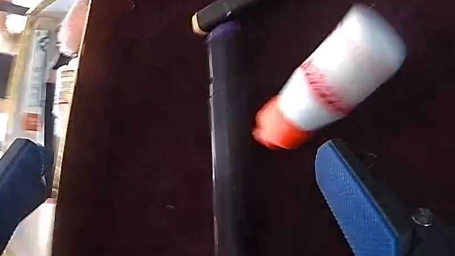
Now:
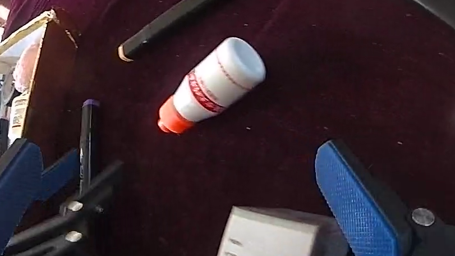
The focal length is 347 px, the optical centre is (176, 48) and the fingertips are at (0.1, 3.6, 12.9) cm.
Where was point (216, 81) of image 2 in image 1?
[343, 75]
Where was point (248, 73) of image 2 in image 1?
[384, 64]
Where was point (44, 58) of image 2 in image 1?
[94, 20]
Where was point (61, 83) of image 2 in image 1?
[115, 52]
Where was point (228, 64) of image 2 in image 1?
[360, 53]
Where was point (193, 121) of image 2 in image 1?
[309, 129]
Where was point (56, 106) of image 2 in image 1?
[110, 81]
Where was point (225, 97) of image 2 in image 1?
[353, 96]
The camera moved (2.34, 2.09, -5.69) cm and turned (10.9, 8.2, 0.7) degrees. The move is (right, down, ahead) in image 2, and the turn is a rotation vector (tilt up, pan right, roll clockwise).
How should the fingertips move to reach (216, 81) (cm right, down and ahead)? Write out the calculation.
In image 1: (343, 75)
Lens distortion: too large to triangulate
Estimated depth: about 16.4 cm
Right of the camera = (x - centre x) * depth / focal length = (216 - 176) * 16.4 / 347 = 1.9 cm
Down from the camera = (y - centre y) * depth / focal length = (81 - 48) * 16.4 / 347 = 1.6 cm
From the fingertips = (right, down, depth) - fingertips = (1.9, 1.6, 16.4) - (0.1, 3.6, 12.9) = (1.8, -2.0, 3.5) cm
Between the fingers? no
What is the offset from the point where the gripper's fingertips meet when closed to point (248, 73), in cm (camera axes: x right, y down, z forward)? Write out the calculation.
In image 1: (384, 64)
Lens distortion: too large to triangulate
Estimated depth: about 16.0 cm
Right of the camera = (x - centre x) * depth / focal length = (248 - 176) * 16.0 / 347 = 3.3 cm
Down from the camera = (y - centre y) * depth / focal length = (73 - 48) * 16.0 / 347 = 1.2 cm
From the fingertips = (right, down, depth) - fingertips = (3.3, 1.2, 16.0) - (0.1, 3.6, 12.9) = (3.2, -2.4, 3.1) cm
Between the fingers? no
